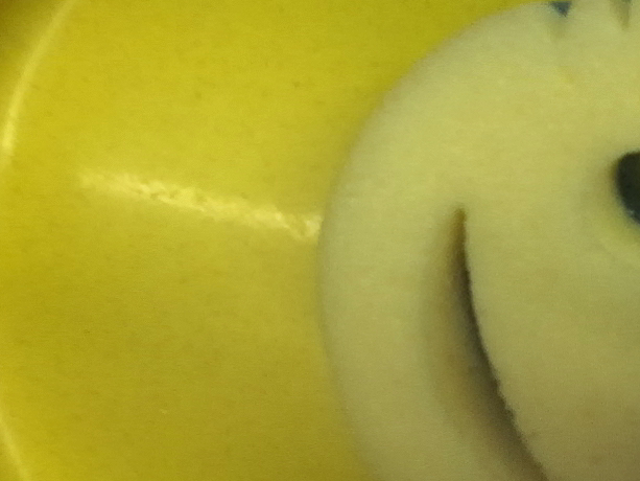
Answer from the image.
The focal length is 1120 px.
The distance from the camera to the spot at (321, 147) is 228 mm.
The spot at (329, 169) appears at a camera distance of 229 mm.
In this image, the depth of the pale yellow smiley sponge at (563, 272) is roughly 166 mm.
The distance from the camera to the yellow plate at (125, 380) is 252 mm.
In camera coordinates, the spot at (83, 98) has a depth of 232 mm.
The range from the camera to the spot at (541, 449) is 172 mm.
